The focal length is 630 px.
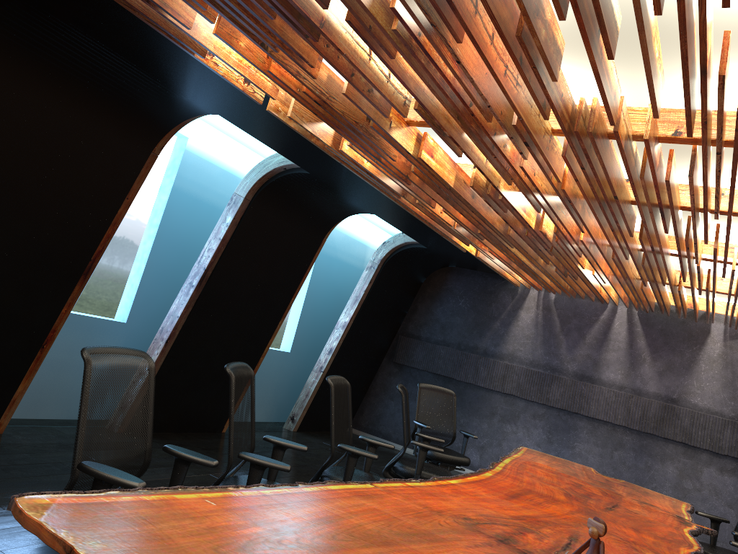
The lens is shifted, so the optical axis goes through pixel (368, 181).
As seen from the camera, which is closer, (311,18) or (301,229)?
(311,18)

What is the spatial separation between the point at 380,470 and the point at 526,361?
9.57 ft

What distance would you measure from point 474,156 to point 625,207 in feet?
4.27

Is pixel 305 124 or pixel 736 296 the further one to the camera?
pixel 736 296

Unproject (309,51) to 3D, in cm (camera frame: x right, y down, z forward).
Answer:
(-33, -71, 346)

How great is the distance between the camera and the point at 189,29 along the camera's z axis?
11.6ft

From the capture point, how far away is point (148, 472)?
545 centimetres

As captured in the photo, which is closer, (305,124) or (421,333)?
(305,124)

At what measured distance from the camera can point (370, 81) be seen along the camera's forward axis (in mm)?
3528

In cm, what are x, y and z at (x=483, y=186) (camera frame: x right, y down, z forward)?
(95, 4, 524)

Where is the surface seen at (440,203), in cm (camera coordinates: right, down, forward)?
(67, 20, 591)

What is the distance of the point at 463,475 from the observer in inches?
177

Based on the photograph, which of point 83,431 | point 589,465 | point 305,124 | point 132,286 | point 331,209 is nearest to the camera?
point 83,431

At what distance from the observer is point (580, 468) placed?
266 inches

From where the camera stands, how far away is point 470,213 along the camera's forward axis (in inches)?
238

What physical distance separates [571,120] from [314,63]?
148 centimetres

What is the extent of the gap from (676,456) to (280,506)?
25.2 ft

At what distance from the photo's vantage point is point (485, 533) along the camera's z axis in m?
3.06

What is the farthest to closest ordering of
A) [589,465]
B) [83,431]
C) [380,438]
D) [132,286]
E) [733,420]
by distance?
[380,438] > [589,465] > [733,420] > [132,286] > [83,431]

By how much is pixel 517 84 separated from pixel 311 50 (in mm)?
1128

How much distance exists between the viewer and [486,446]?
956 centimetres

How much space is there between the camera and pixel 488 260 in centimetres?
855

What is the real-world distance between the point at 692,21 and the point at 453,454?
5952mm
